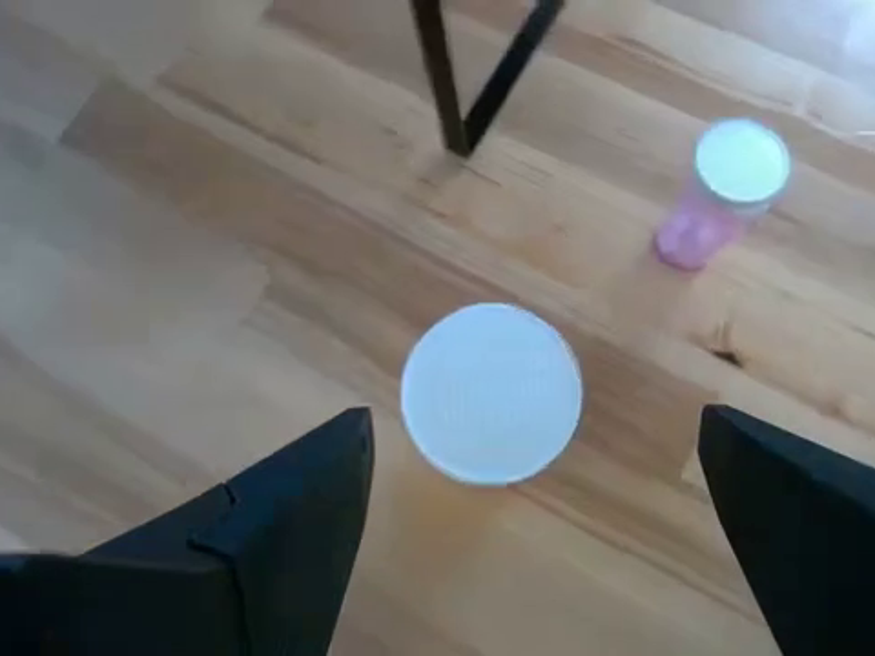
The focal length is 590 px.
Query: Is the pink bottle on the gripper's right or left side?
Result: right
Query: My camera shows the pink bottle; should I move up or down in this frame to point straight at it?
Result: up
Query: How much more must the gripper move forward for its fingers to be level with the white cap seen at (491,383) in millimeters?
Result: approx. 32 mm
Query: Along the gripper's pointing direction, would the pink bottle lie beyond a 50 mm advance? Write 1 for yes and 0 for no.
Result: 1
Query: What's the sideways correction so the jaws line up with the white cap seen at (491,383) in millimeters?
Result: left 9 mm
